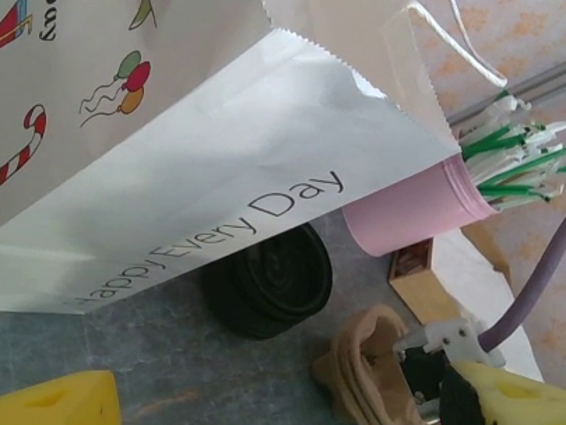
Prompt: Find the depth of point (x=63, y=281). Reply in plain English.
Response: In this image, the depth of point (x=63, y=281) is roughly 0.281 m.

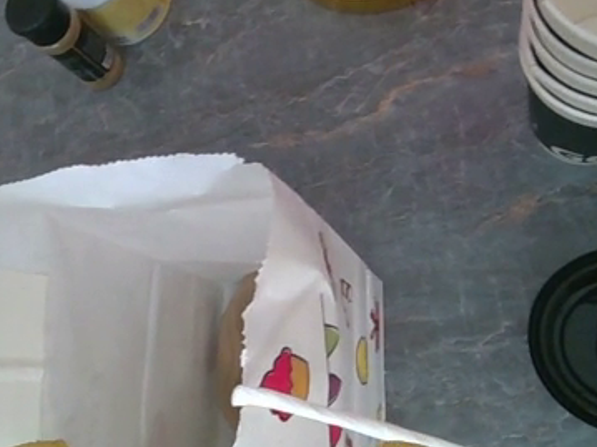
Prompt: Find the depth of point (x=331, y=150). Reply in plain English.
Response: In this image, the depth of point (x=331, y=150) is roughly 0.460 m.

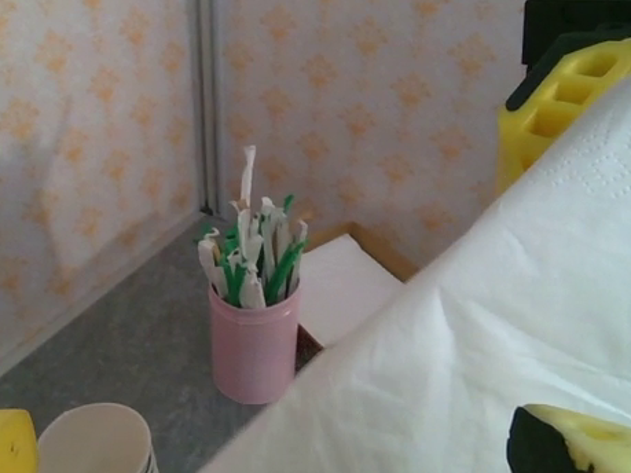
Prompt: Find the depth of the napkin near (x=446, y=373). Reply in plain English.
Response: In this image, the depth of the napkin near (x=446, y=373) is roughly 0.121 m.

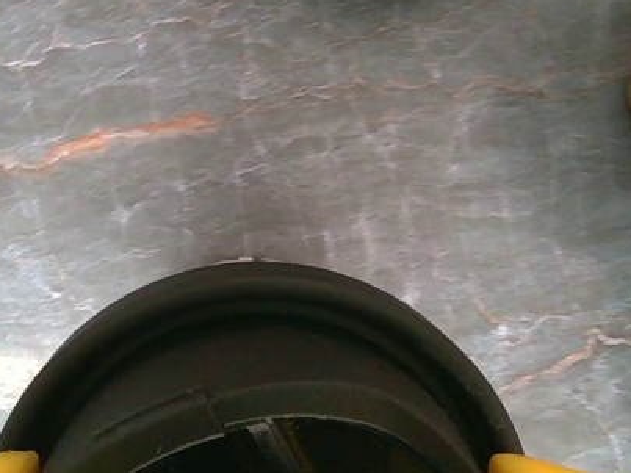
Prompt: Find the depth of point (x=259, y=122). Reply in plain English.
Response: In this image, the depth of point (x=259, y=122) is roughly 0.199 m.

